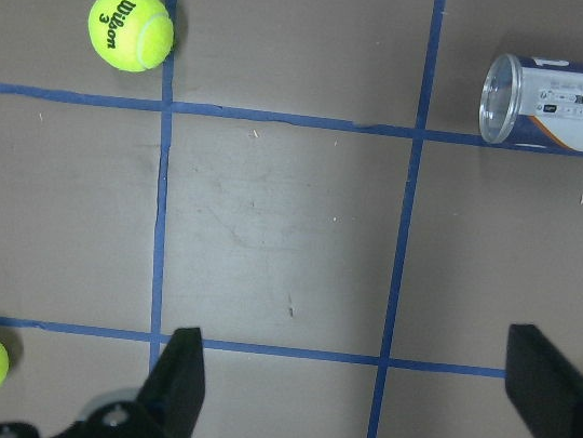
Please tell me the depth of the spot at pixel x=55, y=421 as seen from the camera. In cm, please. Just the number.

56.1

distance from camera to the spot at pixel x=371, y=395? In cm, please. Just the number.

53.5

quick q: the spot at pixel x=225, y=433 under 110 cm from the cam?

yep

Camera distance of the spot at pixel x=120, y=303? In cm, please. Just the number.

52.6

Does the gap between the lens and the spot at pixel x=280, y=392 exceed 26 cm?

yep

